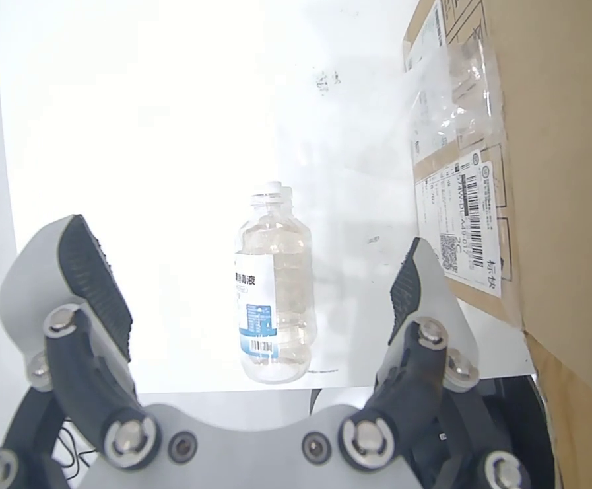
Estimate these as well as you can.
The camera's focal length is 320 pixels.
What's the depth to the spot at pixel (105, 50)? Roughly is fine. Say it as you would aloud.
Answer: three hundred one millimetres
Find how much deeper the spot at pixel (188, 135) is than the spot at pixel (476, 278) in this image. Roughly is fine. Say it as you would aloud.
Answer: one hundred twenty millimetres
Compute the depth of the spot at pixel (23, 222) in camera coordinates. Roughly is fine. Say it as you would aloud.
Answer: three hundred twenty-six millimetres
Tell me the distance from the camera to the spot at pixel (18, 146). Roughly is fine. Say it as you would aloud.
Answer: three hundred seventeen millimetres
